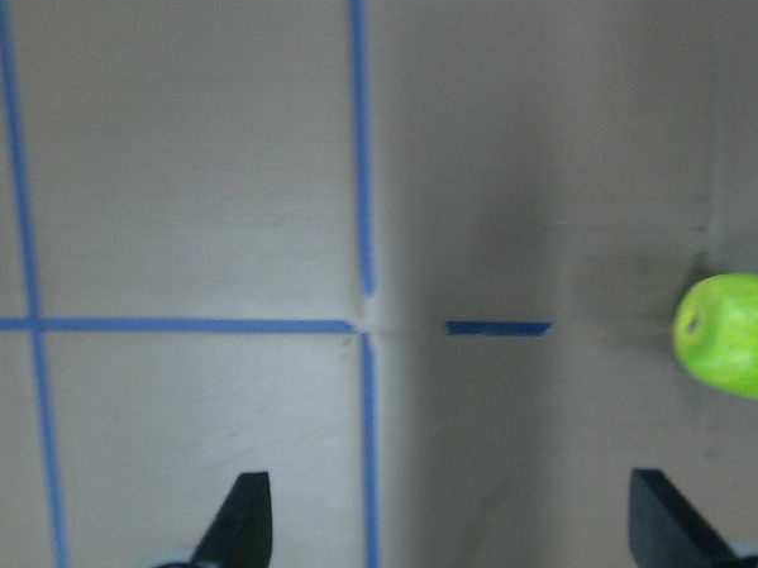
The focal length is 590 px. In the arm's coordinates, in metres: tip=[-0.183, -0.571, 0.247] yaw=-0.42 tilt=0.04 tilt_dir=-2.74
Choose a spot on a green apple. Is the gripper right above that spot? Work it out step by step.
Green apple: pixel (740, 330)
Where the gripper would land: (435, 302)
Error right in the picture ≈ 0.176 m
Error up in the picture ≈ -0.006 m
Picture right, in the arm's axes = (cos(yaw), sin(yaw)) = (cos(-0.42), sin(-0.42)) = (0.913, -0.408)
Picture up, in the arm's axes = (-sin(yaw), cos(yaw)) = (0.408, 0.913)
Move = error right · picture right + error up · picture up = 0.176 · (0.913, -0.408) + (-0.006) · (0.408, 0.913) = (0.158, -0.077) m
New position = tip + move = (-0.183, -0.571) + (0.158, -0.077) = (-0.025, -0.648) m
Distance to move = √(0.158² + (-0.077)²) = 0.176 m
Lined up (within 0.02 m)? 0.176 ≥ 0.02, so no
